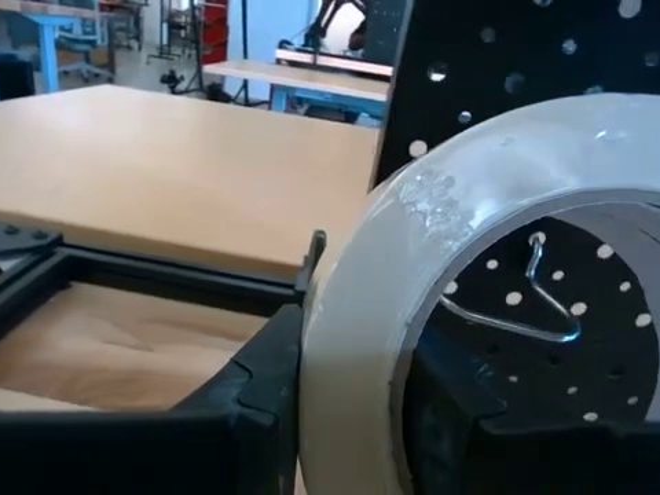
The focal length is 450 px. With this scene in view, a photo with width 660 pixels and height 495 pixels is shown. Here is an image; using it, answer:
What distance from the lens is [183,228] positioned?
374 millimetres

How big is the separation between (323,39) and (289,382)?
9.386 ft

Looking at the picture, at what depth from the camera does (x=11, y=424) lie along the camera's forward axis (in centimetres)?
3.4

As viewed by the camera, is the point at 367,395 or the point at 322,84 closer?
the point at 367,395

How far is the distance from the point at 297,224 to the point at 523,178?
0.35 metres

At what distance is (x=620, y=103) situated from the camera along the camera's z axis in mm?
86

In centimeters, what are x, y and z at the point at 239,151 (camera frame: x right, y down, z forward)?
(-13.1, -13.8, 63.5)

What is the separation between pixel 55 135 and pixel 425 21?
57.4 cm

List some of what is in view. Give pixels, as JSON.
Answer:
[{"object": "wire hook", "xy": [572, 333]}]

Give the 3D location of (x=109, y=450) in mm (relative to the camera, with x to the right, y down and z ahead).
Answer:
(-18, 16, 34)

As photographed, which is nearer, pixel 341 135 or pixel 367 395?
pixel 367 395

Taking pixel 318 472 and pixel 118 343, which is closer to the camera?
pixel 318 472

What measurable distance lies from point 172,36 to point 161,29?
0.11 meters

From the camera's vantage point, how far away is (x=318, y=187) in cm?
54.6

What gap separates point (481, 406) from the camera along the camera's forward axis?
6.2 cm

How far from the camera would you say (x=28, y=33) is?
2461 millimetres

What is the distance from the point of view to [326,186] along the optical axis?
0.56 meters

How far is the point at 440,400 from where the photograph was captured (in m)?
0.07
